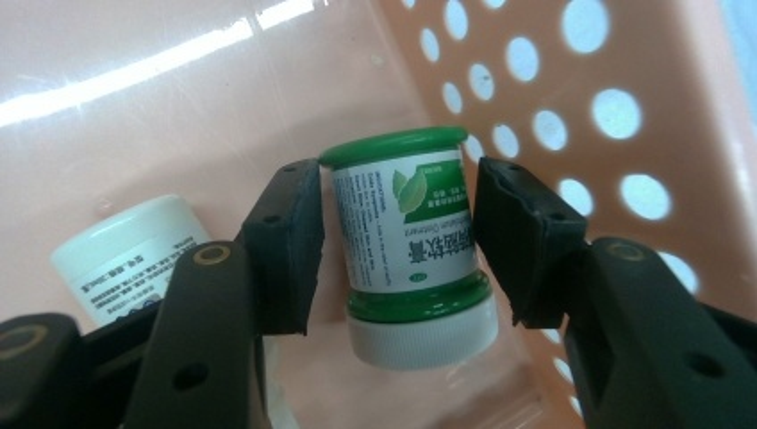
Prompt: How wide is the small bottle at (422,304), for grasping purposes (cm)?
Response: 3.1 centimetres

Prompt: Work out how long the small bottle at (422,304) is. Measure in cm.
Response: 5.2 centimetres

